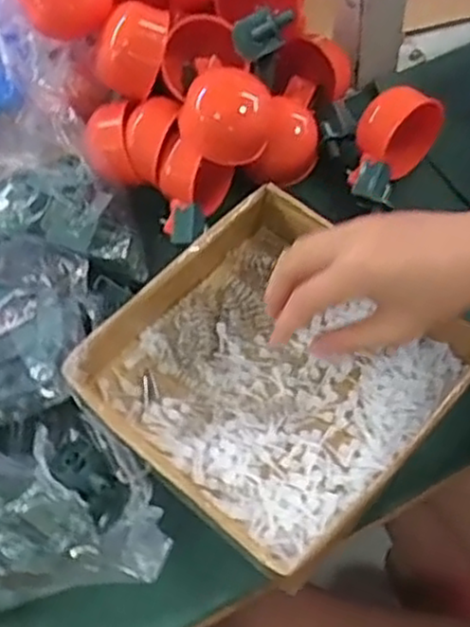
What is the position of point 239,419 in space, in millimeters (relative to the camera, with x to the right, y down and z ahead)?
(3, 65, 457)

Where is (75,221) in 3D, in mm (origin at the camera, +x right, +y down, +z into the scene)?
(-111, -64, 524)

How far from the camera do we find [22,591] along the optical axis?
1.342 feet

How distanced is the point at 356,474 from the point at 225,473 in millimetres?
77

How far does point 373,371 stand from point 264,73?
25.3cm

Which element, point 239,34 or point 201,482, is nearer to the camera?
point 201,482

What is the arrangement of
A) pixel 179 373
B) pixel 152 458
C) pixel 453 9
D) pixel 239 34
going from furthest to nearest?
1. pixel 453 9
2. pixel 239 34
3. pixel 179 373
4. pixel 152 458

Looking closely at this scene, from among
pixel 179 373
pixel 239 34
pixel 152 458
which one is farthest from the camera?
pixel 239 34

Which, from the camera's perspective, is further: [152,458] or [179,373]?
[179,373]

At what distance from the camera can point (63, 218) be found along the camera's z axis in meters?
0.521

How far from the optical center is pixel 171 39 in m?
0.537

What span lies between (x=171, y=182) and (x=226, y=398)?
167 millimetres

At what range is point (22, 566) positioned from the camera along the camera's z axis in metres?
0.411

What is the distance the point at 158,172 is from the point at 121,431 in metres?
0.198

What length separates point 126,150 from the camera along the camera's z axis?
527 mm

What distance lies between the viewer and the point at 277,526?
0.419m

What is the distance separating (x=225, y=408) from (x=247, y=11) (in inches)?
11.56

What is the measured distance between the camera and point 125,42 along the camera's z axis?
0.520 m

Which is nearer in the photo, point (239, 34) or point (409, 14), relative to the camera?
point (239, 34)

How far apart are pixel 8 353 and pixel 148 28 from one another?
24.1cm

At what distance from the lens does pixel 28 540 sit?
16.32 inches

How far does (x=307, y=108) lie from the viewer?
562 mm

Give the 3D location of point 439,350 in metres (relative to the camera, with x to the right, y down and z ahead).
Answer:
(0.130, 0.024, 0.470)
